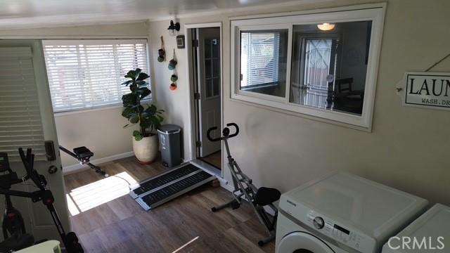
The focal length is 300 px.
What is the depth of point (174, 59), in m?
4.633
